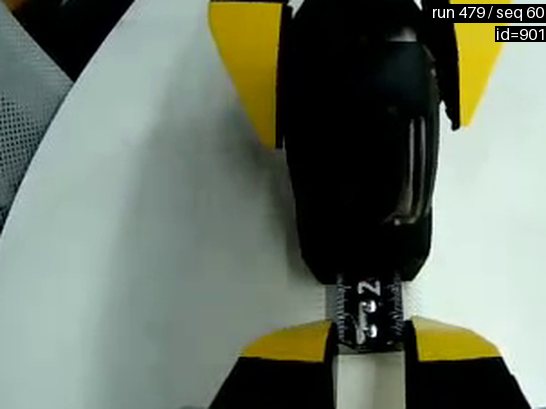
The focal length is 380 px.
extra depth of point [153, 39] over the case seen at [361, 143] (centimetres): 17.4
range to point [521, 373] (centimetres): 11.0
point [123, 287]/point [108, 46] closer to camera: point [123, 287]
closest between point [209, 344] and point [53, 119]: point [209, 344]
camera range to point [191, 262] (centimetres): 16.6
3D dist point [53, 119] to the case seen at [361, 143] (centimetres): 26.1
